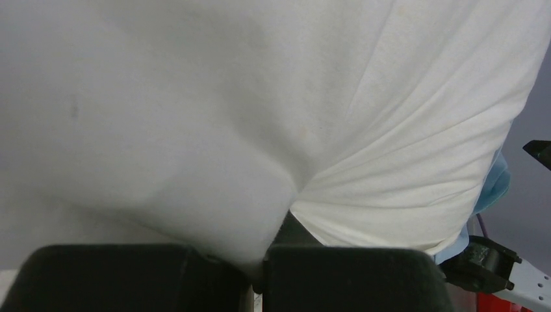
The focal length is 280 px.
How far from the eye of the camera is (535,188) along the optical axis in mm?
634

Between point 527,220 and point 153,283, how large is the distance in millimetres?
895

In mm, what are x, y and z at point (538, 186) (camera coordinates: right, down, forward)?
(589, 61, 627)

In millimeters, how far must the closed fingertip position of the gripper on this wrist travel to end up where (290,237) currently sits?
66

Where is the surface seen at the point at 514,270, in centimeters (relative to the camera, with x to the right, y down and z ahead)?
(37.7, 17.7, 44.3)

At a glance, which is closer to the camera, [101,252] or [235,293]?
[101,252]

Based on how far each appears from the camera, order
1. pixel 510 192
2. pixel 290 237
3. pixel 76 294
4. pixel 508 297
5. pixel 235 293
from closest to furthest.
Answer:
pixel 76 294
pixel 235 293
pixel 290 237
pixel 508 297
pixel 510 192

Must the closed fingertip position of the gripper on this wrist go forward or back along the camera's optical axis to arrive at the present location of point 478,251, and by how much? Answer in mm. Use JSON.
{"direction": "forward", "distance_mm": 318}

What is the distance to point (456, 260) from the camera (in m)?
0.48

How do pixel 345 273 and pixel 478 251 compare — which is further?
pixel 478 251

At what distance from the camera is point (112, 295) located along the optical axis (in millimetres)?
30

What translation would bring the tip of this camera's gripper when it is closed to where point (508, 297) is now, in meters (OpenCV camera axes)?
(0.371, 0.200, 0.291)

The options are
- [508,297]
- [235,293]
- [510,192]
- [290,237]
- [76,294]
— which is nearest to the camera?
[76,294]

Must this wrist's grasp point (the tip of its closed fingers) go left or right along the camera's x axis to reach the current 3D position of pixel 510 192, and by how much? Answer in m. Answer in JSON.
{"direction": "right", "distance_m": 0.572}

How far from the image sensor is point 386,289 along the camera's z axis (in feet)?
0.10

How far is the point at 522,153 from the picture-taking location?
0.63m

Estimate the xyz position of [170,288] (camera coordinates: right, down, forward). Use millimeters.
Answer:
(-12, 14, 31)

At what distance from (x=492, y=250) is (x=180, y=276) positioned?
581mm

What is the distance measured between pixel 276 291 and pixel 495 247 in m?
0.58

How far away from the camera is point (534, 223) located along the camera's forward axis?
0.66 m

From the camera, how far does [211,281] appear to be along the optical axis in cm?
4.4

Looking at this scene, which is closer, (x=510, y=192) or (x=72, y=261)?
(x=72, y=261)

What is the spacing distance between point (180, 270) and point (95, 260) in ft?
0.03

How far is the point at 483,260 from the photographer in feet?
1.49

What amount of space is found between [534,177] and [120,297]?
84.3 cm

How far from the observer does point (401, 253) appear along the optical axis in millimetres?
34

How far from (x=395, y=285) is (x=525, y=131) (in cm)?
78.8
